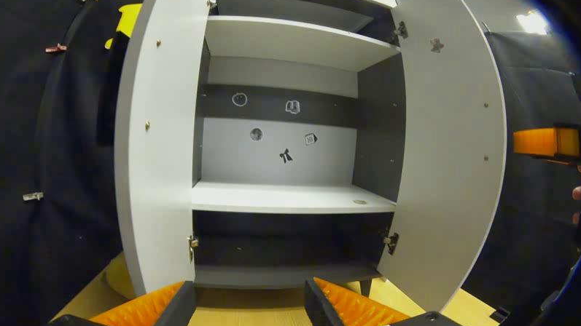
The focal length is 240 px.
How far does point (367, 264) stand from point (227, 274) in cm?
35.0

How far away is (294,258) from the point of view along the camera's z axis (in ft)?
1.782

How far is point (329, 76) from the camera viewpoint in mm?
691

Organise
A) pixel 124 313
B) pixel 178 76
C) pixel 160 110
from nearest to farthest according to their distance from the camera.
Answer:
pixel 124 313
pixel 160 110
pixel 178 76

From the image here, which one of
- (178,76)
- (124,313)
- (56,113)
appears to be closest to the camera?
(124,313)

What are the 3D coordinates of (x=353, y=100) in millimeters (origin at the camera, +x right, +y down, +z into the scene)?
(213, -232, 720)

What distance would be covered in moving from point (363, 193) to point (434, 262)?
284mm

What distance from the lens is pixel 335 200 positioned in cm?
50.0

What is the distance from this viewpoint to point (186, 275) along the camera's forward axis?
0.338 metres

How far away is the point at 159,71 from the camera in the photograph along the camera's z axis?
19.5 cm

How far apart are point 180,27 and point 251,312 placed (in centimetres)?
65.7

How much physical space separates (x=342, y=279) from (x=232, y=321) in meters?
0.278

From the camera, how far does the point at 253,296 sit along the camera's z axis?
51.4 cm

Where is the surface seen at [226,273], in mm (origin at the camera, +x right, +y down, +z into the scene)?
(-130, 271, 436)

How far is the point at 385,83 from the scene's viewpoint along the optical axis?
0.568 meters

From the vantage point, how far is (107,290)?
378mm

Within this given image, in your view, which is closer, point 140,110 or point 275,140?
point 140,110

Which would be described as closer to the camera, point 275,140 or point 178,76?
point 178,76

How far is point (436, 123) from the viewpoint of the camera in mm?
384

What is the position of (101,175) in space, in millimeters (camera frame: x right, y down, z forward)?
(-506, 33, 478)

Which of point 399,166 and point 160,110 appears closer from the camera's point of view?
point 160,110

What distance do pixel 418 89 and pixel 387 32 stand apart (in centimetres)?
24.4

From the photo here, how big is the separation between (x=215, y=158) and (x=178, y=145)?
32.0cm
